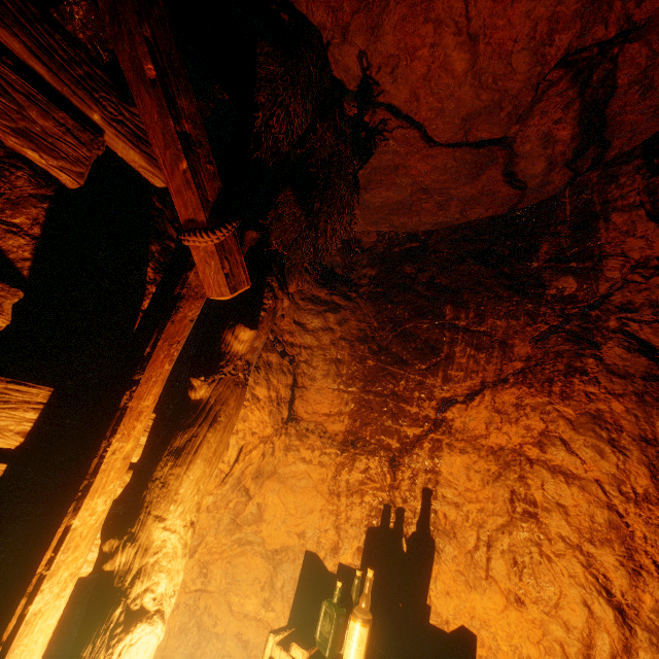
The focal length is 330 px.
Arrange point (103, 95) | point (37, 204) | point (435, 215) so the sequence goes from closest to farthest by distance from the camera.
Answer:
point (103, 95) < point (37, 204) < point (435, 215)

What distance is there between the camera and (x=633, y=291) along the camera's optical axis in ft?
7.40

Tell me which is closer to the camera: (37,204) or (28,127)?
(28,127)

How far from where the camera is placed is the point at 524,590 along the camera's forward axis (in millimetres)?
1955

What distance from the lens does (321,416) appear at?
3.17 m

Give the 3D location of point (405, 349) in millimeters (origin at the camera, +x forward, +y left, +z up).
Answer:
(3238, -744, -197)

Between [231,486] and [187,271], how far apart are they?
6.27 feet

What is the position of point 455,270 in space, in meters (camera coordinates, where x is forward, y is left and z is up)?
(3.23, -1.24, 0.58)

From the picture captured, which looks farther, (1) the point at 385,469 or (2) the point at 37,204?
(1) the point at 385,469

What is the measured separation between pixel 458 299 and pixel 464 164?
116 cm

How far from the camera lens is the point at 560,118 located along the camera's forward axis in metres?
2.21

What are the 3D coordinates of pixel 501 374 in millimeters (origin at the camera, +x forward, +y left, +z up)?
(2617, -1370, -356)

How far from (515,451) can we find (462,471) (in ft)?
1.47

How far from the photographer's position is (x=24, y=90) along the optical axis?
3.92ft

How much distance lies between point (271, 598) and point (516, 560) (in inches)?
79.1

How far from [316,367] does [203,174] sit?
2171mm

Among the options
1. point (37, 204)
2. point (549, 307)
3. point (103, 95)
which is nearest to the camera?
point (103, 95)

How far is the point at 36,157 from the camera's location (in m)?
1.24

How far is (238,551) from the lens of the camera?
115 inches

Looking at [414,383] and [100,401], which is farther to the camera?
[414,383]

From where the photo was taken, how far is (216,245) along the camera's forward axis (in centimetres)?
152

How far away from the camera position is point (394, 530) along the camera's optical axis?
8.64 ft

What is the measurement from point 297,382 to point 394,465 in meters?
1.15
